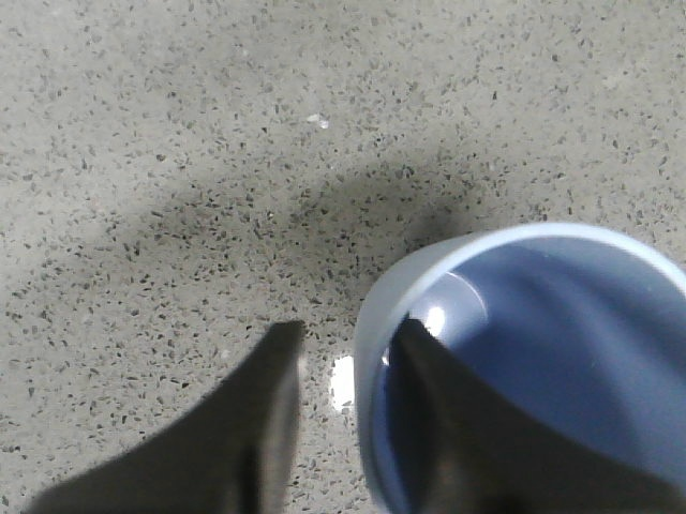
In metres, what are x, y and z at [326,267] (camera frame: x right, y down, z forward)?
(-0.007, 0.013, 0.206)

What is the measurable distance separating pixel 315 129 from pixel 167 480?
160mm

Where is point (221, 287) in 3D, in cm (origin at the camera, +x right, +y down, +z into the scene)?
(-4.7, 2.1, 20.3)

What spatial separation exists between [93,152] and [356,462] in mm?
156

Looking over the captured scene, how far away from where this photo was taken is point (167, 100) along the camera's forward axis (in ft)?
0.66

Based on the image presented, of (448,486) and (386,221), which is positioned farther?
(386,221)

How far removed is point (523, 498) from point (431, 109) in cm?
17.0

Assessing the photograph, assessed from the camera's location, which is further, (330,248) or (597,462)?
(330,248)

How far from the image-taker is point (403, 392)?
10.2cm

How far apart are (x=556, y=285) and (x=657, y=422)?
0.04 m

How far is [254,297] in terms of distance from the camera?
0.20 m

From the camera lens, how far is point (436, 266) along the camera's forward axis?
11.4cm

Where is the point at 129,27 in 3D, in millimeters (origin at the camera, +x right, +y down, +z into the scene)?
(-82, -78, 202)

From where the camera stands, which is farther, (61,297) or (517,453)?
(61,297)

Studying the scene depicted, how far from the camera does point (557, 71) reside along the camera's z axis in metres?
0.21

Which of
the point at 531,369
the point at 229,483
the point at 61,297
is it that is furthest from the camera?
the point at 61,297

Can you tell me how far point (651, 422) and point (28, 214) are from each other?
21.0 cm

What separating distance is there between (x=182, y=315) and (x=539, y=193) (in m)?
0.15

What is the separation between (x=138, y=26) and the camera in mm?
202

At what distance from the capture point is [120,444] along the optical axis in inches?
7.85

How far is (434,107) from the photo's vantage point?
210 millimetres

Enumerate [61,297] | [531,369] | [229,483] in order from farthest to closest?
[61,297], [531,369], [229,483]

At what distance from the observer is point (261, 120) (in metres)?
0.20
